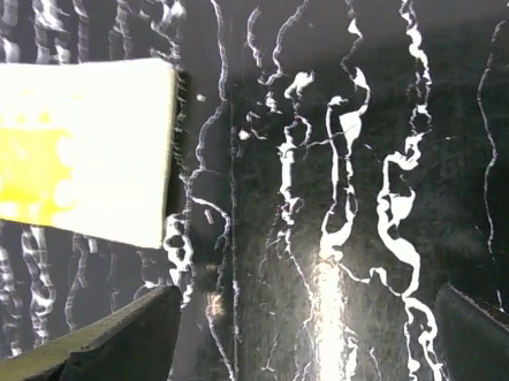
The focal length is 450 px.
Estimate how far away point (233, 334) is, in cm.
32.6
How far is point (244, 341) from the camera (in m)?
0.323
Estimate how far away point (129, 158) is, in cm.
34.6
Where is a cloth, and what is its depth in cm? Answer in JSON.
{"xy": [62, 147], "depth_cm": 37.4}
